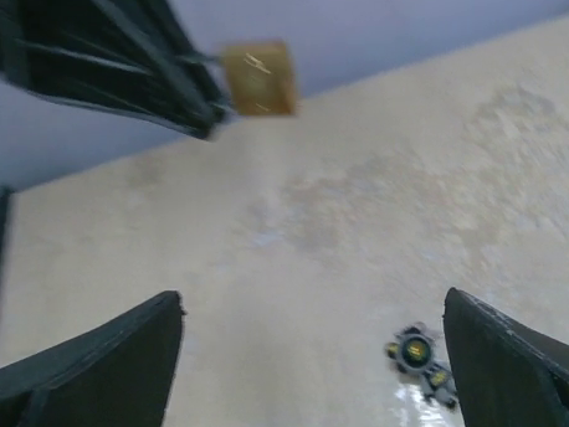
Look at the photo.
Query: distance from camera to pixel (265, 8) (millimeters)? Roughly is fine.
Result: About 461 mm from the camera.
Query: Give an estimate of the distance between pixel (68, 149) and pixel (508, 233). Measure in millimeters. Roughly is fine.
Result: It comes to 457 mm.
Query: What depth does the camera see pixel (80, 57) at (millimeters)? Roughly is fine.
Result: That's 196 mm.
